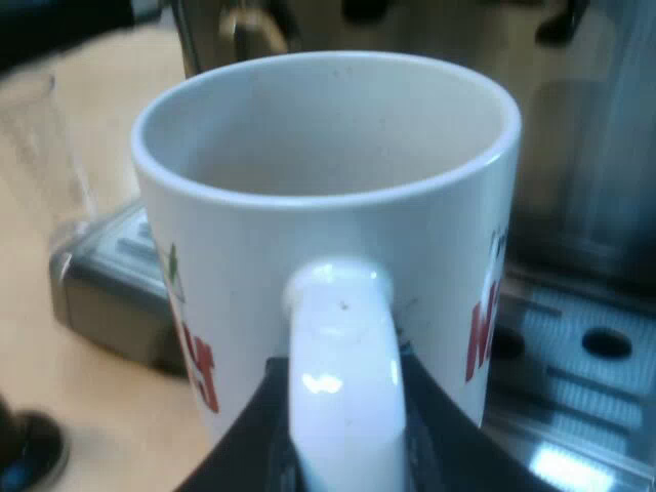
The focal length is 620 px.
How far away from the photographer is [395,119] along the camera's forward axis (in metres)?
0.176

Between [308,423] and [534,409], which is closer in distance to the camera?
[308,423]

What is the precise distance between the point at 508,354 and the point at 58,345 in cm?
24.1

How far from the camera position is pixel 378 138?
18.0 centimetres

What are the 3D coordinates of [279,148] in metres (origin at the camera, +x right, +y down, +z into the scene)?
(-0.017, -0.032, 0.181)

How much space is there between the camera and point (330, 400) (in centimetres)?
8.9

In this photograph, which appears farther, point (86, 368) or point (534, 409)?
point (86, 368)

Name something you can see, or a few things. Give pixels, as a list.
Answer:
- clear measuring glass [41, 154]

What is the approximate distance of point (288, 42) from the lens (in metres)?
0.271

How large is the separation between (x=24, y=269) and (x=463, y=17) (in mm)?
307

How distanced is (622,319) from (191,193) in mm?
203

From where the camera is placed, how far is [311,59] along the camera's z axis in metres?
0.169

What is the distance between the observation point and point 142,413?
1.003ft

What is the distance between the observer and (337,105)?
176 millimetres

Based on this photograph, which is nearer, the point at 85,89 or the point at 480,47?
the point at 480,47

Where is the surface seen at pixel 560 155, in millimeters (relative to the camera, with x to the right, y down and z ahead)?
(100, -46, 281)

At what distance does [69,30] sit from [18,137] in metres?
0.194

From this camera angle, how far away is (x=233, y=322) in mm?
133
